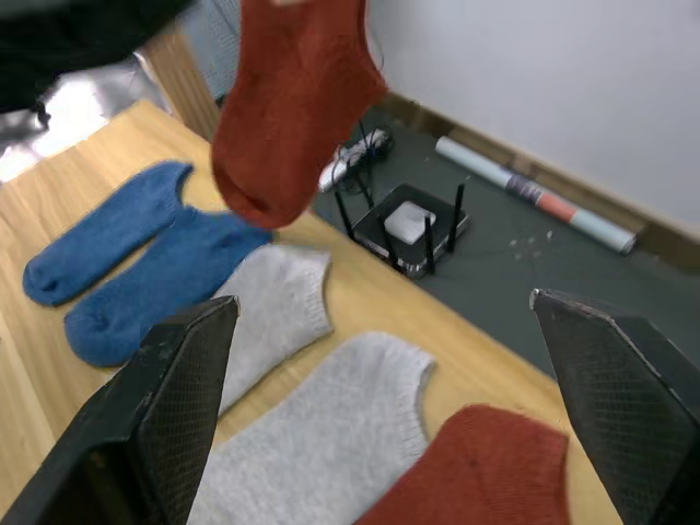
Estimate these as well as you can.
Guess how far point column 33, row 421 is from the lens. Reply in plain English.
It's roughly 11.6 inches from the lens.

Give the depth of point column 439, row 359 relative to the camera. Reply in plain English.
10.3 inches.

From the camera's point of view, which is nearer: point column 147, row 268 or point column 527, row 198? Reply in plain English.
That's point column 147, row 268.

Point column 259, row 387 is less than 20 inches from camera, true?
Yep.

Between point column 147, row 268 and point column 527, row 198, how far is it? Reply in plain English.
Roughly 40.5 inches.

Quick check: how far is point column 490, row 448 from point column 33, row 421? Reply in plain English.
Looks like 11.9 inches.

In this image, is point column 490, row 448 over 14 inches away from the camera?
Nope.

